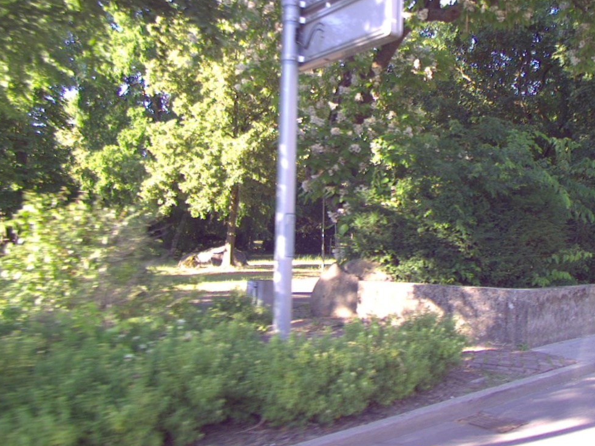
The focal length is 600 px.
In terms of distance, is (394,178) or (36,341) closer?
(36,341)

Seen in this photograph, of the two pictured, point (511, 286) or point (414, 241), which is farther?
point (414, 241)

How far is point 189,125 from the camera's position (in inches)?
951

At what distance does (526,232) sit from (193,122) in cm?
1694

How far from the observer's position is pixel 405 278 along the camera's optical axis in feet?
33.4

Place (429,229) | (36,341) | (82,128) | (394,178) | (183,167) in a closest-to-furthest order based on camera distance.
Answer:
(36,341) → (429,229) → (394,178) → (183,167) → (82,128)

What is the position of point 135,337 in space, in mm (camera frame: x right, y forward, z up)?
(-1419, 5355, -971)

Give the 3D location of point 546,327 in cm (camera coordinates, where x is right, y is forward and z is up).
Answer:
(360, 846, -146)

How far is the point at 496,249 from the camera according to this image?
388 inches

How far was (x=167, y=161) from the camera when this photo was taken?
74.7 ft

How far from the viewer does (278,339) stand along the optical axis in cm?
782

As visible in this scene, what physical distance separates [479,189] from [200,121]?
1686cm

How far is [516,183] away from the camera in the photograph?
957 centimetres

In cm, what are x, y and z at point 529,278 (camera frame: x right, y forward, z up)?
(393, 1001, -90)

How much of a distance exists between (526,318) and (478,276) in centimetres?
173

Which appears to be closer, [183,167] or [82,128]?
[183,167]

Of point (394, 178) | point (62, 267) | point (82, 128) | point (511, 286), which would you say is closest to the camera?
point (62, 267)

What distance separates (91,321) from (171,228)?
32383mm

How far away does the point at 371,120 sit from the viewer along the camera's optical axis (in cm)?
1225

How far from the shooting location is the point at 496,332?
832cm

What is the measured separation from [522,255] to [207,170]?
45.6 ft

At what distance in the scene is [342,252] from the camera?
11178 millimetres

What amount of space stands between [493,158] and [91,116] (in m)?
28.9
